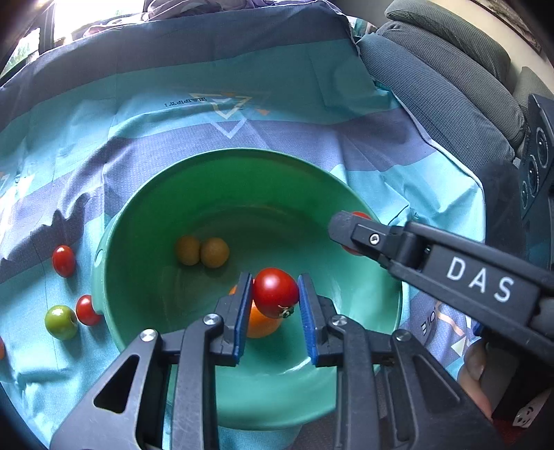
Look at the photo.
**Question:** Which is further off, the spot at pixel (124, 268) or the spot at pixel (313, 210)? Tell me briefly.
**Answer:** It would be the spot at pixel (313, 210).

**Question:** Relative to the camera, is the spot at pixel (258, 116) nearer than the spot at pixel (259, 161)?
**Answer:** no

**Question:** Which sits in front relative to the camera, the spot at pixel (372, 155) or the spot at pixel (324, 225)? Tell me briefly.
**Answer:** It looks like the spot at pixel (324, 225) is nearer.

